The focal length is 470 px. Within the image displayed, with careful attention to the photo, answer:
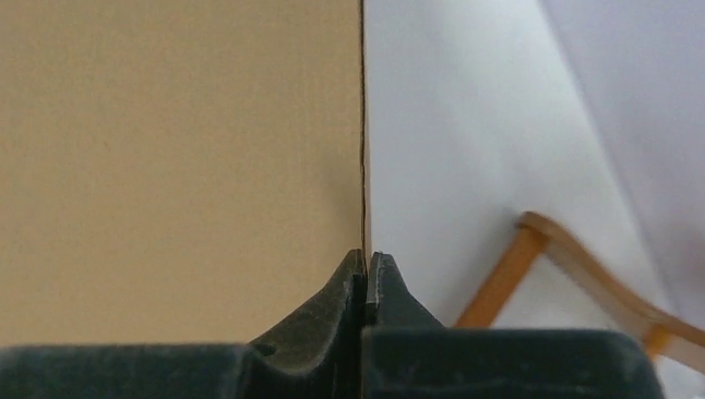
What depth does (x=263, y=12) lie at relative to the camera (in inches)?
8.58

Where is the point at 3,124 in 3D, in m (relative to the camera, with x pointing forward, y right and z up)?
(0.216, -0.150, 0.032)

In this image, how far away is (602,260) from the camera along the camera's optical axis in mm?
356

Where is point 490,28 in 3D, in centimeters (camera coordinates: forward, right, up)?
(29.4, 8.8, 10.8)

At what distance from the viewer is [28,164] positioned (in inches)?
8.64

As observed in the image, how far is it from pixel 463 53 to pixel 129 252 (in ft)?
0.71

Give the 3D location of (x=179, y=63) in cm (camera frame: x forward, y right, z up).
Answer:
(21.8, -7.7, 6.1)

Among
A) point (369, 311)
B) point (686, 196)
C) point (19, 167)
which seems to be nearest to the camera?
point (369, 311)

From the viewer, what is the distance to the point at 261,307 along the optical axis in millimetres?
235

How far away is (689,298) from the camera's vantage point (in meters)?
0.36

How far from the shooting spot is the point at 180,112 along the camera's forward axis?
0.22 metres

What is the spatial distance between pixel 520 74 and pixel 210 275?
22.8 cm

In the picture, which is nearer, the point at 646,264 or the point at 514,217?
the point at 514,217

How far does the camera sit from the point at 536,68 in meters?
0.31

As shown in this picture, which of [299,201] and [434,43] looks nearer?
[299,201]

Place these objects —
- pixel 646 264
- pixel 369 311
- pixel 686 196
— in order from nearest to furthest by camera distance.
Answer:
pixel 369 311, pixel 686 196, pixel 646 264

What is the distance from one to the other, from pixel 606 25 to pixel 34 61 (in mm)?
296

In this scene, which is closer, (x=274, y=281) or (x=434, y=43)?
(x=274, y=281)

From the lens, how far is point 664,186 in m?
0.31

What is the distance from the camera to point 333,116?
226 millimetres

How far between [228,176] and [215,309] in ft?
0.21

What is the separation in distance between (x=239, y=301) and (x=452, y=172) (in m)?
0.15

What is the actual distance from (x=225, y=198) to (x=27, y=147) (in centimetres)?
8.6
